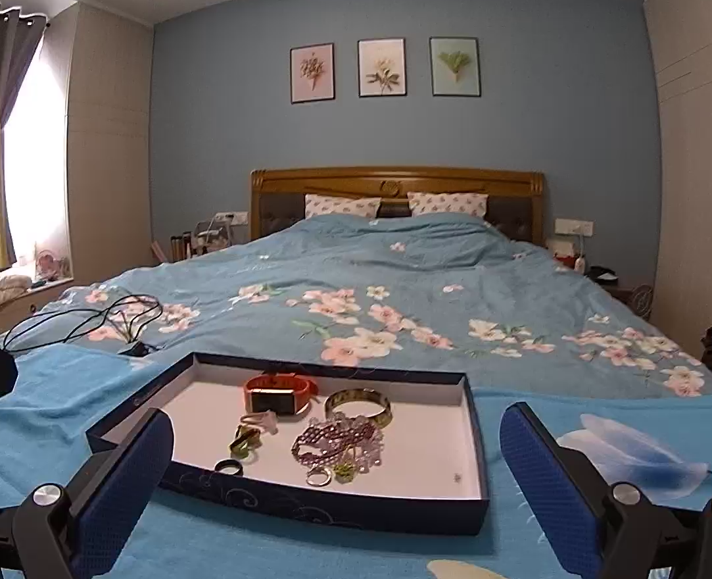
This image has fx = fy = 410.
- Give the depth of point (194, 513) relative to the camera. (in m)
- 0.23 meters
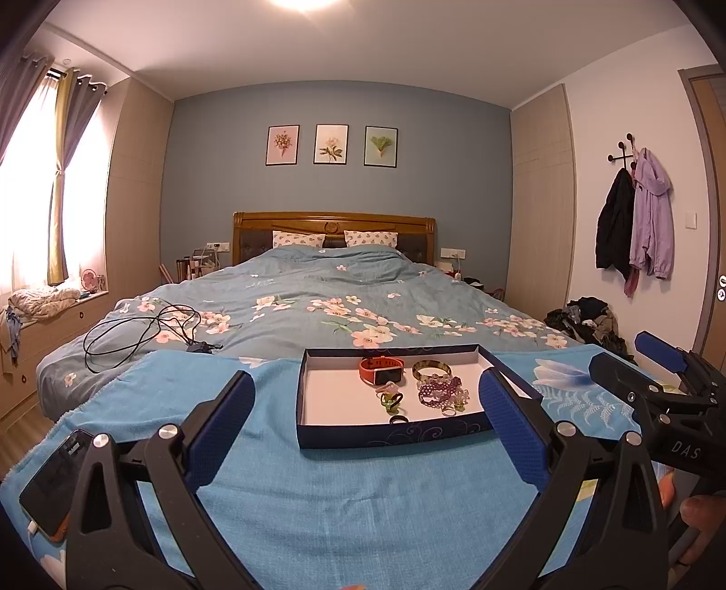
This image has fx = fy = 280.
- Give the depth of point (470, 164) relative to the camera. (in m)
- 2.38 meters
